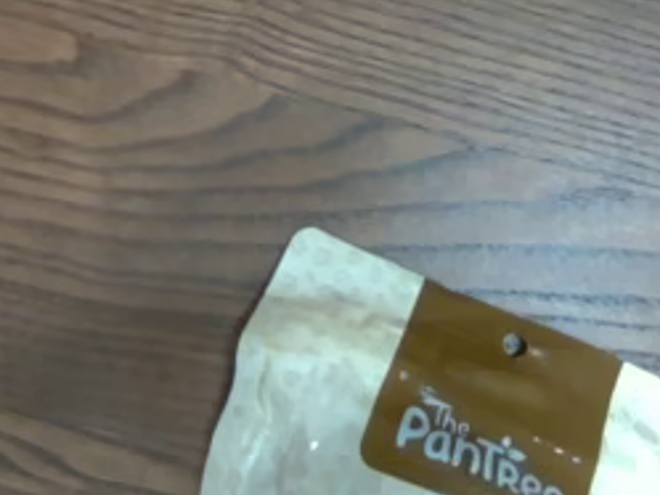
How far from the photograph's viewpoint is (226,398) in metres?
0.280

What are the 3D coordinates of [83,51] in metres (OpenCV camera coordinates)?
(-0.081, -0.065, 0.291)

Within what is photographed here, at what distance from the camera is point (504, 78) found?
285 millimetres

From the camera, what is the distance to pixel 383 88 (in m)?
0.286

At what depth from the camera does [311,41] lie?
28.8cm

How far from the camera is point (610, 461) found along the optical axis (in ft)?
0.844

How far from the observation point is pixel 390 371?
25.5 cm

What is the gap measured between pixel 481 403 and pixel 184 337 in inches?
3.82

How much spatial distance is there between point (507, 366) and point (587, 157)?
7.5cm

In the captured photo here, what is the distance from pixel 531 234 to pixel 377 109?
6.5cm

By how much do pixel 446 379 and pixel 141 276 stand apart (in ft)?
0.340

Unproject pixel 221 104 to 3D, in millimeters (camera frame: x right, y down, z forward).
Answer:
(-35, -47, 287)

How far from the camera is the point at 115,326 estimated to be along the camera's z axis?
0.282 m

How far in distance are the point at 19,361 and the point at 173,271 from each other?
0.057 meters

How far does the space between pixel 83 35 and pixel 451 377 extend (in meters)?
0.164

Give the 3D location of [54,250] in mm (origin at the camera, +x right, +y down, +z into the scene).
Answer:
(-89, 1, 285)

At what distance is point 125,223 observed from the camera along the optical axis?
0.935 feet

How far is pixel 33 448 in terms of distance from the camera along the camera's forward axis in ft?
0.918
